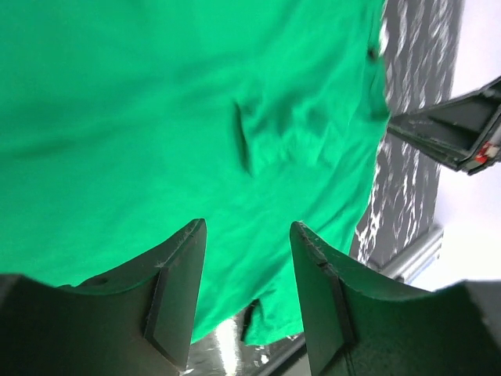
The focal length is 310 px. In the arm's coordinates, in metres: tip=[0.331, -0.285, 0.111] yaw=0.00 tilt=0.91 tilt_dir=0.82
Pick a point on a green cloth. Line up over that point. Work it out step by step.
Green cloth: at (153, 115)
Going straight down, the gripper lands at: (158, 191)
Offset right in the picture ≈ -0.001 m
Offset up in the picture ≈ 0.054 m
Picture right, in the arm's axes = (cos(yaw), sin(yaw)) = (cos(0.00), sin(0.00)) = (1.000, 0.000)
Picture up, in the arm's axes = (-sin(yaw), cos(yaw)) = (0.000, 1.000)
Move = offset right × picture right + offset up × picture up = -0.001 × (1.000, 0.000) + 0.054 × (0.000, 1.000) = (-0.001, 0.054) m
Goal = tip + move = (0.331, -0.285) + (-0.001, 0.054) = (0.330, -0.231) m
Distance to move = √((-0.001)² + 0.054²) = 0.054 m
Lined up already (within 0.02 m)? 0.054 ≥ 0.02, so no
